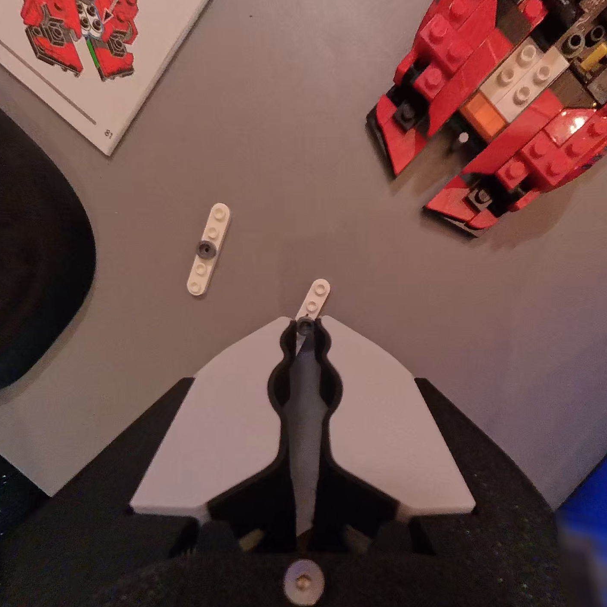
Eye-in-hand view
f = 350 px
What depth would a depth sensor at the camera report for the desk located at x=300, y=181?
(A) 22.7 centimetres
(B) 14.8 centimetres

(B) 14.8 centimetres

What depth would a depth sensor at the camera report for the white rounded plate located at x=314, y=302?
(A) 24.2 centimetres
(B) 14.8 centimetres
(C) 39.4 centimetres

(B) 14.8 centimetres

What depth would a depth sensor at the camera report for the small dark grey round stud located at x=305, y=327?
(A) 15.2 centimetres
(B) 27.8 centimetres
(C) 51.0 centimetres

(A) 15.2 centimetres

What depth would a depth sensor at the camera report for the red car located at x=545, y=65?
(A) 12.3 centimetres
(B) 7.7 centimetres

(A) 12.3 centimetres

What depth would a depth sensor at the camera report for pixel x=311, y=162?
(A) 65.1 centimetres
(B) 31.0 centimetres
(C) 7.0 centimetres
(D) 14.7 centimetres

(D) 14.7 centimetres

What depth would a depth sensor at the camera report for pixel x=143, y=260?
(A) 66.7 centimetres
(B) 15.7 centimetres
(C) 7.6 centimetres
(D) 32.3 centimetres

(B) 15.7 centimetres

